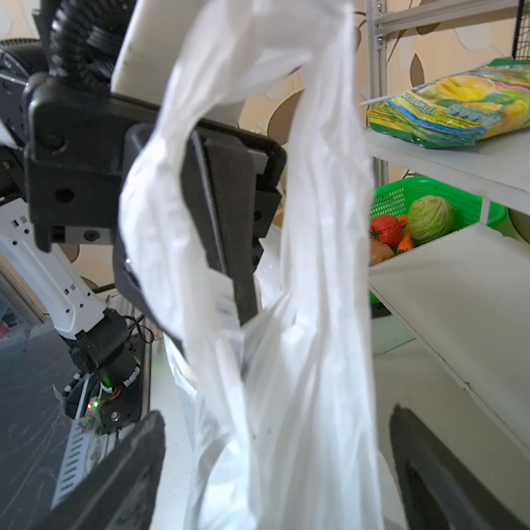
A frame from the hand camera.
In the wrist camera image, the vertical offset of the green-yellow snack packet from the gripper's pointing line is 0.084 m up.
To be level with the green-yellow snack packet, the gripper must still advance 0.181 m.
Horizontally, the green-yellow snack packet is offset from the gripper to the right.
